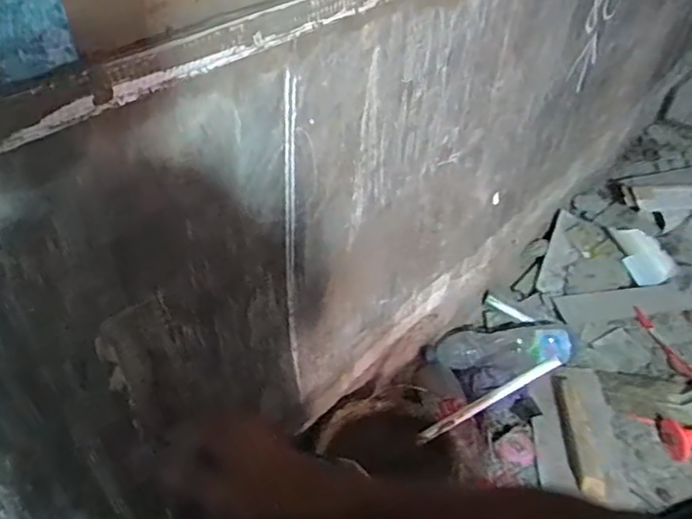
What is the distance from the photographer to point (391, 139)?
68.6cm

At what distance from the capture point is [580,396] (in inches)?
46.62

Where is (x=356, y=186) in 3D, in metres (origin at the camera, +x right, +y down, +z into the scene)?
(0.012, -0.087, 0.683)

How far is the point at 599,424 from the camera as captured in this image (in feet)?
3.773

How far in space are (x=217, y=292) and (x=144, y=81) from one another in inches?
9.90

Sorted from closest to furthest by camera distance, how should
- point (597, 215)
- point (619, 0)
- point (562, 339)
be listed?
point (619, 0)
point (562, 339)
point (597, 215)

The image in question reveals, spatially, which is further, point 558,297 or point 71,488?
point 558,297

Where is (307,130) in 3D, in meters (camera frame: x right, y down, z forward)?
(-0.038, -0.127, 0.558)

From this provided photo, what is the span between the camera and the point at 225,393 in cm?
64.1

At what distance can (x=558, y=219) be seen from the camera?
1599 millimetres

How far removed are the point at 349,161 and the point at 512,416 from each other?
2.552 feet

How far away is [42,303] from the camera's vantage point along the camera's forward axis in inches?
16.51

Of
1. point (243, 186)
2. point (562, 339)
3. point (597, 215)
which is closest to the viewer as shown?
point (243, 186)

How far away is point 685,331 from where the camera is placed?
139.3cm

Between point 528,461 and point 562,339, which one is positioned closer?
point 528,461

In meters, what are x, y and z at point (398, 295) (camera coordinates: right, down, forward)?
(0.087, 0.060, 0.950)

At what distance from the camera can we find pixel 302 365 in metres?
0.805

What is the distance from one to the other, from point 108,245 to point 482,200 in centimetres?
70.9

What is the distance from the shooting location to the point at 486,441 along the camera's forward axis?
1.109 meters

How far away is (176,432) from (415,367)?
70.0 centimetres

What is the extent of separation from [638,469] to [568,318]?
393mm

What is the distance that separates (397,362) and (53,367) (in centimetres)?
81.0

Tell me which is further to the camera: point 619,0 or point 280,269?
point 619,0
